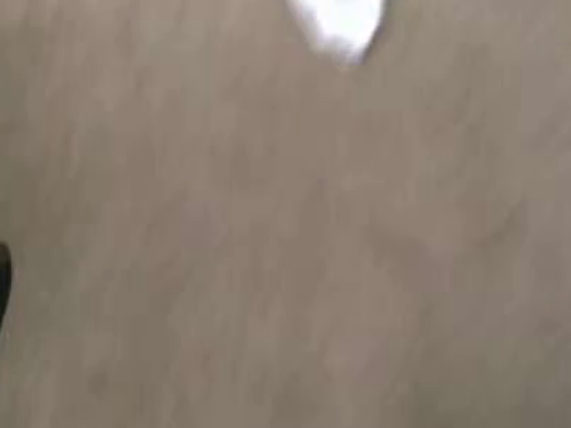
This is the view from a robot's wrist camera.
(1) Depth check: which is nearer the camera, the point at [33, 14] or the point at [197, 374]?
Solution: the point at [197, 374]
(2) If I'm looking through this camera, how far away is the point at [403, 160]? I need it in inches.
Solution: 13.9in
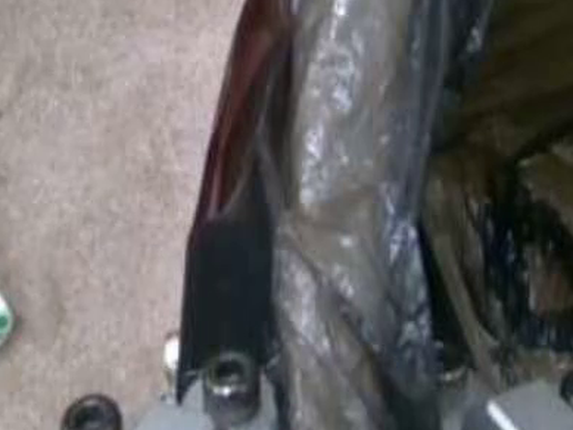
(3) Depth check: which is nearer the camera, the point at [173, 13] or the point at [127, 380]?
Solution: the point at [127, 380]
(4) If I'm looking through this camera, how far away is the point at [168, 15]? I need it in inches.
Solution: 26.5in
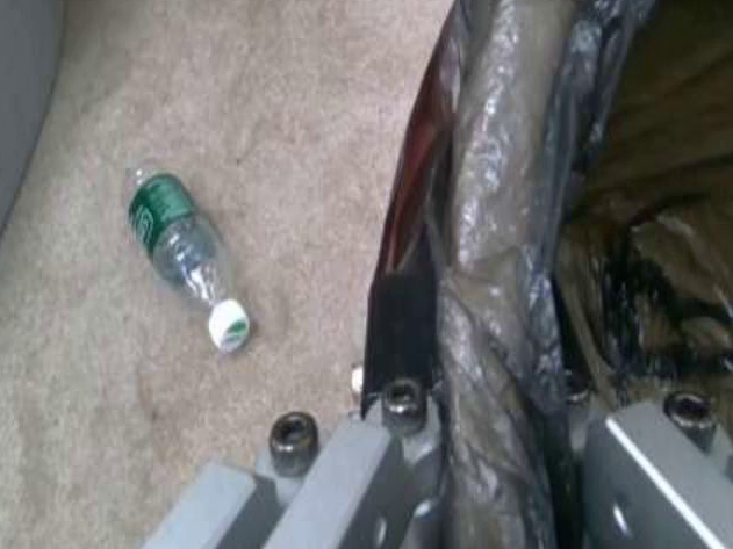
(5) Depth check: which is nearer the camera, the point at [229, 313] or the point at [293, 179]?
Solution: the point at [229, 313]
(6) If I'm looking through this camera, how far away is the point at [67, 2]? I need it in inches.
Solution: 33.5in
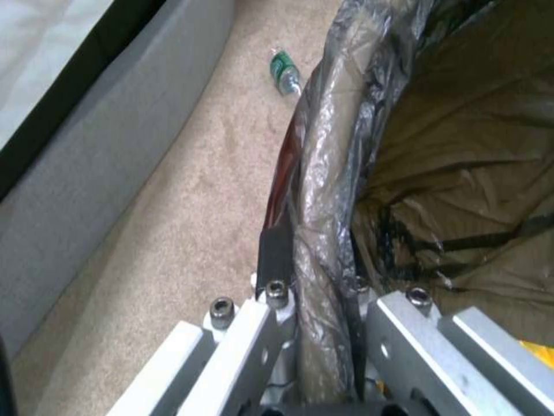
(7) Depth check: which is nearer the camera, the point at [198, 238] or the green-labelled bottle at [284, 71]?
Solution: the point at [198, 238]
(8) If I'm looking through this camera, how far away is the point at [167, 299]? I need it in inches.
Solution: 20.6in
